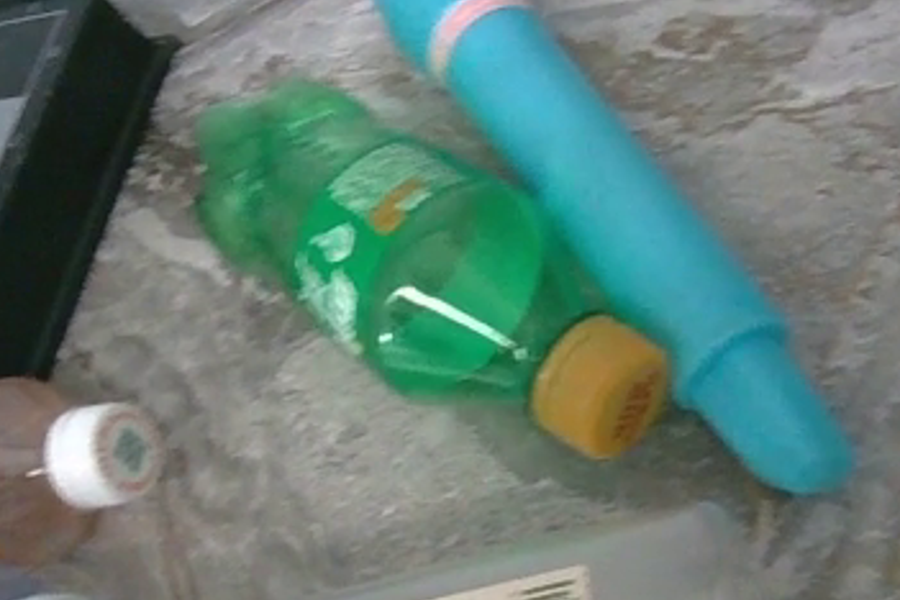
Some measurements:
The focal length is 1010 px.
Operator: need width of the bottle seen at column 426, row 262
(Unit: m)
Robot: Roughly 0.055 m
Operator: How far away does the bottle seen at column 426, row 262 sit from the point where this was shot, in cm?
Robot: Roughly 23.6 cm
